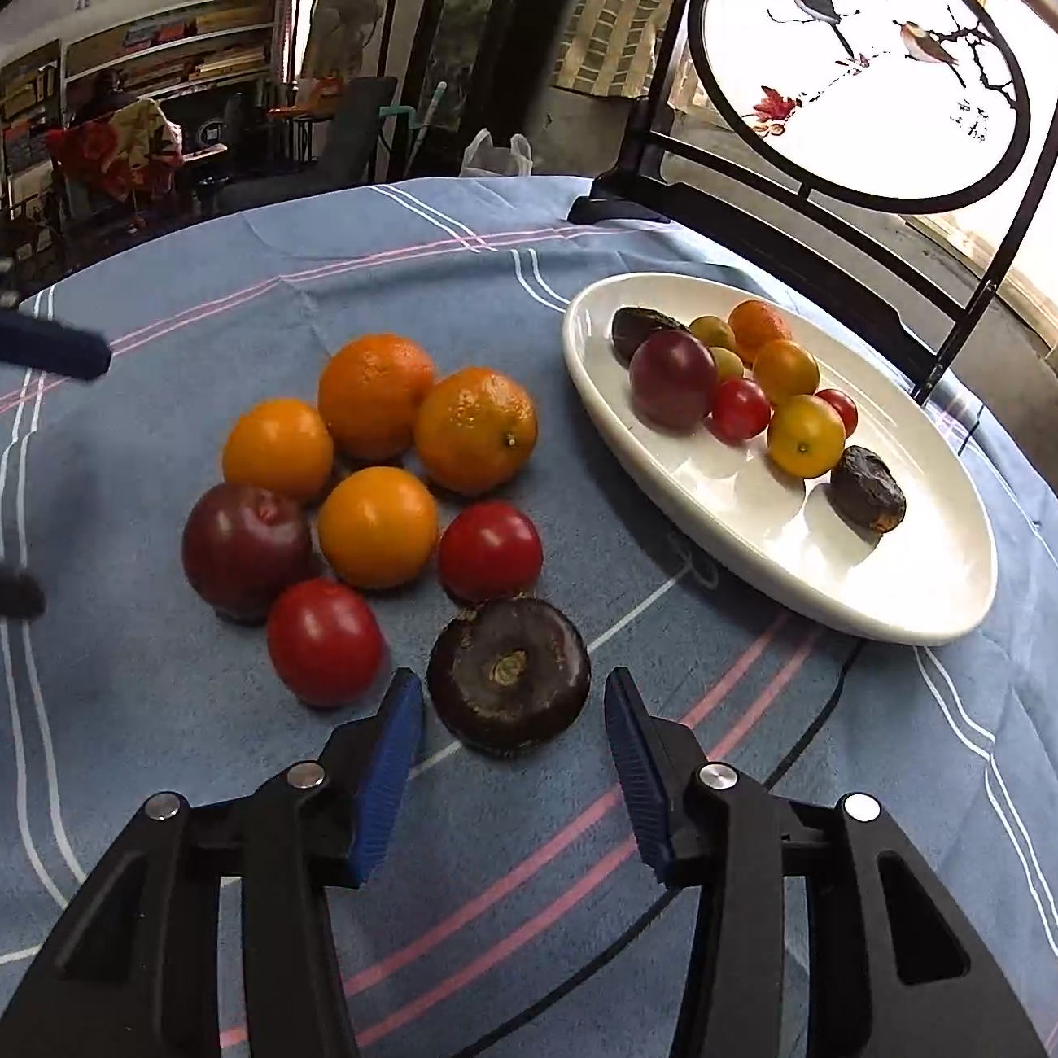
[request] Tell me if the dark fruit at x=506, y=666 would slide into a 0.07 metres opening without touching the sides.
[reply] Yes
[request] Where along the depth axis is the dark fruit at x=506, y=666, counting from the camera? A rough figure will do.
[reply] 0.12 metres
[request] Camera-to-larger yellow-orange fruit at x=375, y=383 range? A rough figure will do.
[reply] 0.15 metres
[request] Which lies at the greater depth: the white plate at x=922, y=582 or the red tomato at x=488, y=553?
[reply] The white plate
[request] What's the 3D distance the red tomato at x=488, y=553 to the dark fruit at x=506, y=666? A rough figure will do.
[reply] 0.03 metres
